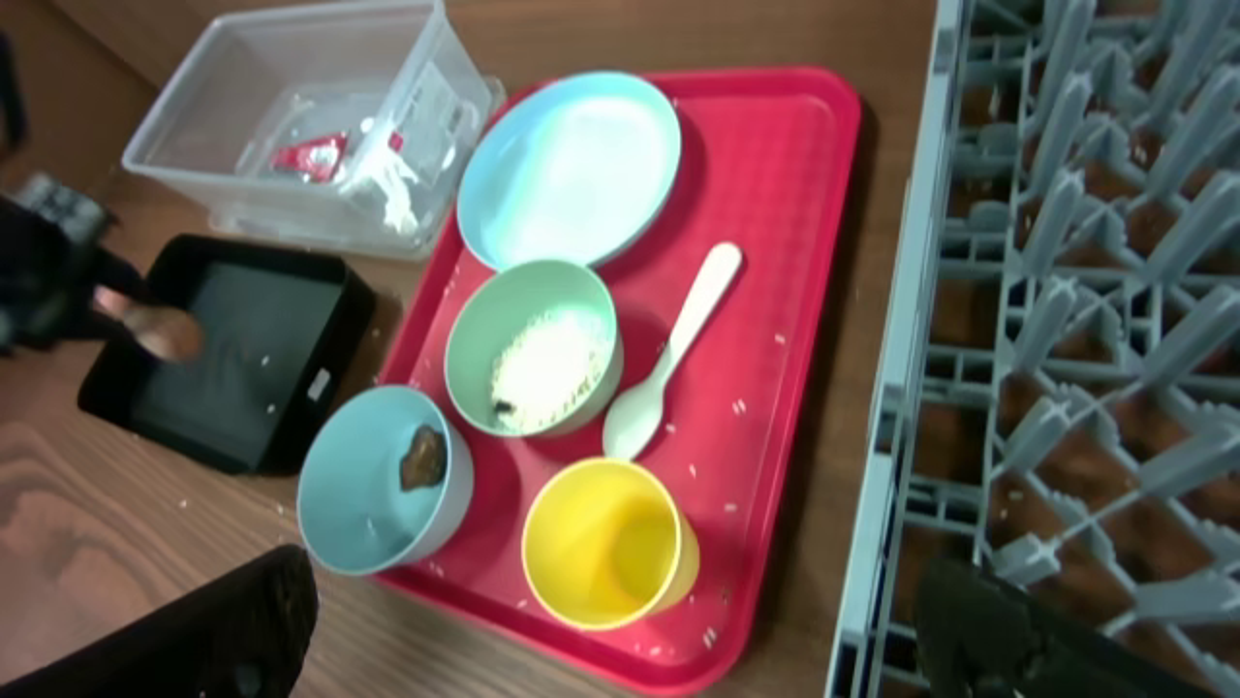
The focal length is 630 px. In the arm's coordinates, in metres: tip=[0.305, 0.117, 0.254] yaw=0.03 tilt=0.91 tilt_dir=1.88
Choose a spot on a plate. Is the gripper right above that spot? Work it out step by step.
Plate: pixel (570, 173)
Going straight down, the gripper lands at: (788, 623)
Offset right in the picture ≈ -0.132 m
Offset up in the picture ≈ 0.322 m
Picture right, in the arm's axes = (cos(yaw), sin(yaw)) = (cos(0.03), sin(0.03)) = (1.000, 0.030)
Picture up, in the arm's axes = (-sin(yaw), cos(yaw)) = (-0.030, 1.000)
Move = offset right * picture right + offset up * picture up = -0.132 * (1.000, 0.030) + 0.322 * (-0.030, 1.000) = (-0.142, 0.318) m
Goal = tip + move = (0.305, 0.117) + (-0.142, 0.318) = (0.163, 0.435) m
Length of the move = sqrt((-0.142)^2 + 0.318^2) = 0.348 m
Lined up (within 0.02 m)? 0.348 >= 0.02, so no
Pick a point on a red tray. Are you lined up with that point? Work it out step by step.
Red tray: pixel (768, 119)
Going straight down, the gripper lands at: (788, 623)
Offset right in the picture ≈ 0.021 m, after correcting for the viewing angle (in raw pixels, the point is left of the landing spot)
Offset up in the picture ≈ 0.328 m
Picture right, in the arm's axes = (cos(yaw), sin(yaw)) = (cos(0.03), sin(0.03)) = (1.000, 0.030)
Picture up, in the arm's axes = (-sin(yaw), cos(yaw)) = (-0.030, 1.000)
Move = offset right * picture right + offset up * picture up = 0.021 * (1.000, 0.030) + 0.328 * (-0.030, 1.000) = (0.011, 0.329) m
Goal = tip + move = (0.305, 0.117) + (0.011, 0.329) = (0.316, 0.446) m
Length of the move = sqrt(0.011^2 + 0.329^2) = 0.329 m
Lined up (within 0.02 m)? 0.329 >= 0.02, so no
